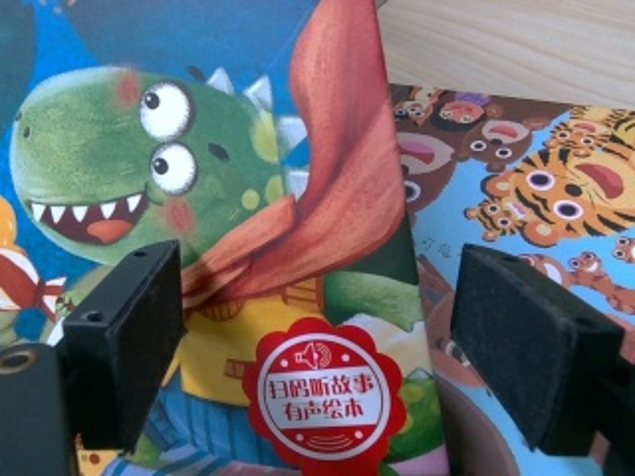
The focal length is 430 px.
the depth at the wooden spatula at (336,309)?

This photo doesn't show any wooden spatula.

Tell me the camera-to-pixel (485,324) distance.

Roughly 87mm from the viewpoint.

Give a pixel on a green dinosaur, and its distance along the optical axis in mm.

(155,149), 98mm

